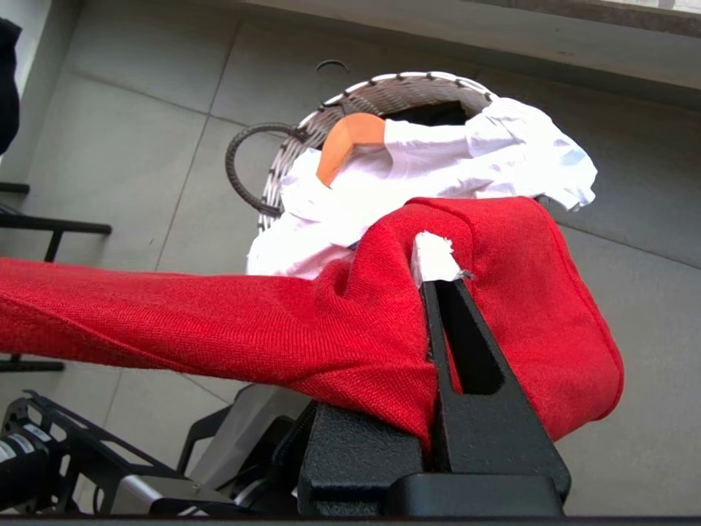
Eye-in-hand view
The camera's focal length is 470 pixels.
Distance of the laundry basket at pixel (281, 168) from the lens, in metres?
0.693
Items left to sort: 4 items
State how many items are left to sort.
4 items.
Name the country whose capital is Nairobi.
Nairobi is the capital of Kenya.
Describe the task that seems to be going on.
Handling laundry with a gripper.
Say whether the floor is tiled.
Yes, it is tiled.
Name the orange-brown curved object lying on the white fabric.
It is a wooden clothes hanger.
